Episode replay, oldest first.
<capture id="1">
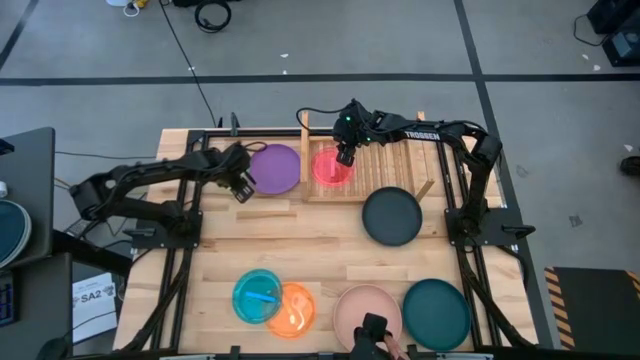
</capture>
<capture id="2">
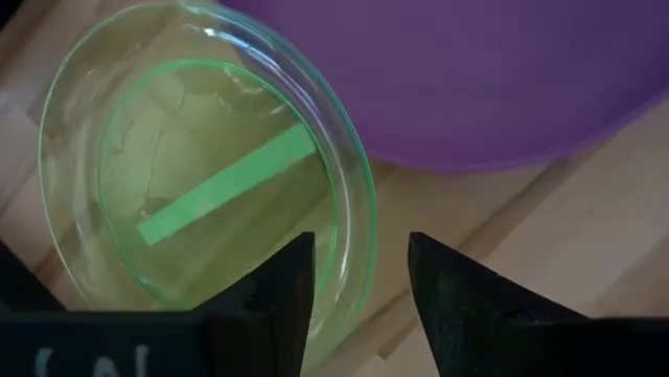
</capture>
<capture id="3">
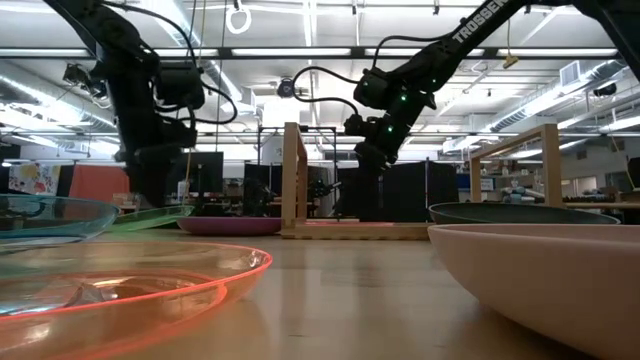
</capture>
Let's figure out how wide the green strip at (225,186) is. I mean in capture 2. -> 14 millimetres
